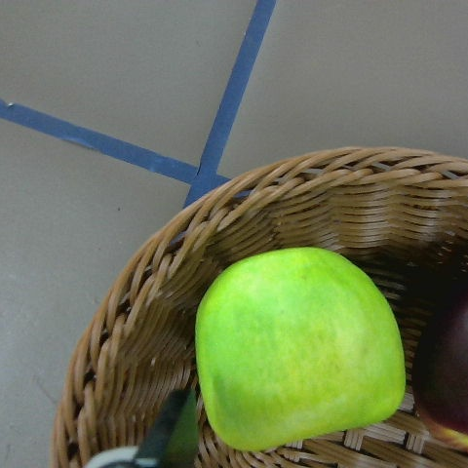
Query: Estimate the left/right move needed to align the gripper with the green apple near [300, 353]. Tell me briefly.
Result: Something like 1.1 cm to the left.
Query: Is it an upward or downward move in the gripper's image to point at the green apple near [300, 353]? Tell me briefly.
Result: The answer is up.
